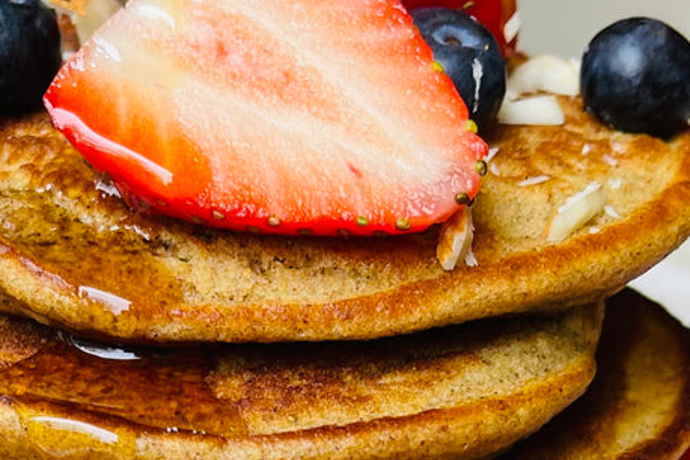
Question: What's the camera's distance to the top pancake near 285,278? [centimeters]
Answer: 25.4 cm

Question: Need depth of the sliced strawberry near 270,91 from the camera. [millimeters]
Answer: 255 mm

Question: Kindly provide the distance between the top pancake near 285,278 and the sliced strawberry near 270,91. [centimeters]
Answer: 1.9 cm

